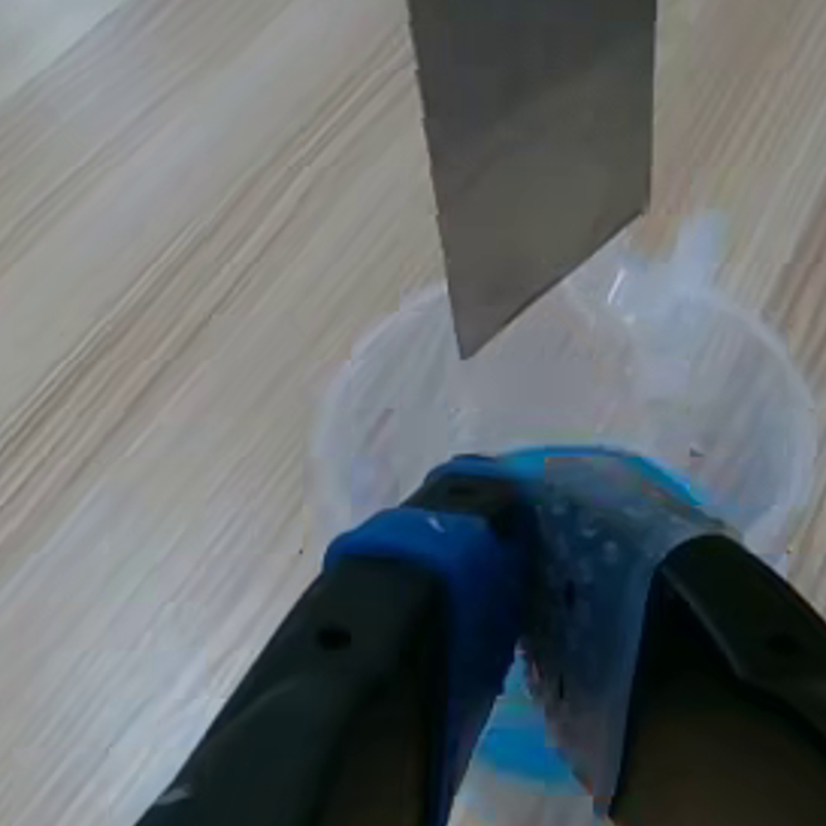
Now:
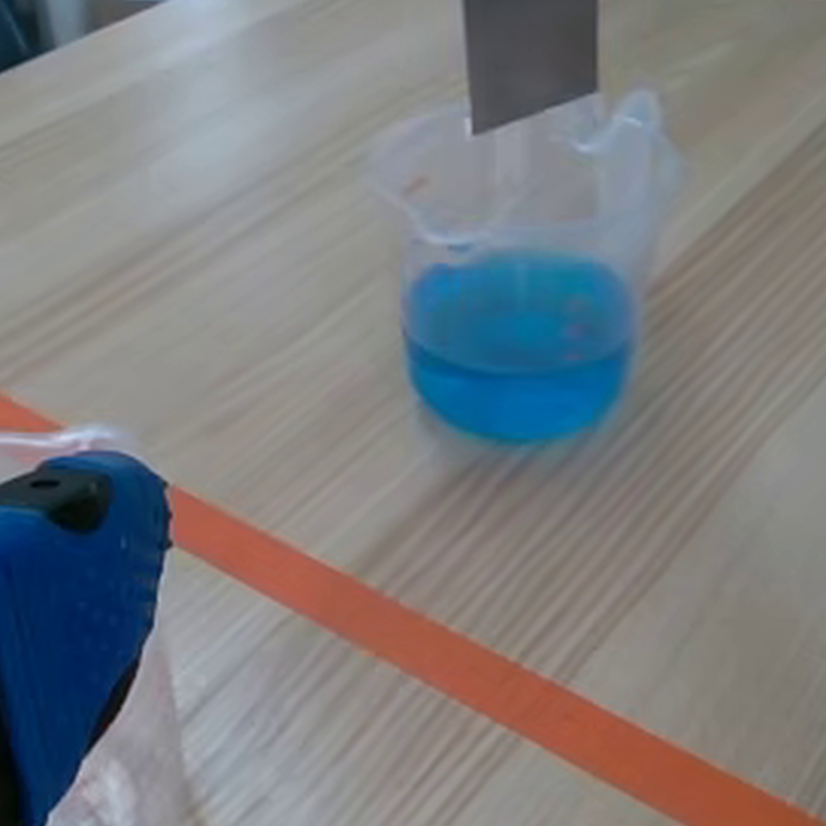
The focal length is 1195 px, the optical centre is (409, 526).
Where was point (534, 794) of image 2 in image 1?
out of view
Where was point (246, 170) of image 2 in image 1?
[117, 290]
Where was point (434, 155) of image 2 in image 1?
[404, 378]
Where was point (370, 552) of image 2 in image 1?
out of view
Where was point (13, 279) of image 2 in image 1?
out of view
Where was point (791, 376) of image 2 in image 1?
out of view
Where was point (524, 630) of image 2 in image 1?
out of view
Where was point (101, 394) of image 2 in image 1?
out of view
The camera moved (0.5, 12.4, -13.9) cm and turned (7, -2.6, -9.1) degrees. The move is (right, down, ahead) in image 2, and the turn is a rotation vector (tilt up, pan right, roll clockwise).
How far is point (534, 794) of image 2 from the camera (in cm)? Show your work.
In image 1: out of view, so can't triangulate
Estimated depth: about 29.9 cm
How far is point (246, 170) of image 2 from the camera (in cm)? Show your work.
In image 1: (117, 290)
Lens distortion: small
Corrected for the turn = (117, 290) rotated by (-7, 2.6, 9.1) degrees = (207, 402)
Shift in y = 402 - 170 = 232 px
Pixels from centre = 402 - 526 = -124 px
Depth = (focal length * move down - pixels from centre * move ahead) / shift = (1195 * 12.4 - (-124) * (-13.9)) / 232 = (14818 - 1723.6) / 232 = 13094.4 / 232 = 56.4 cm
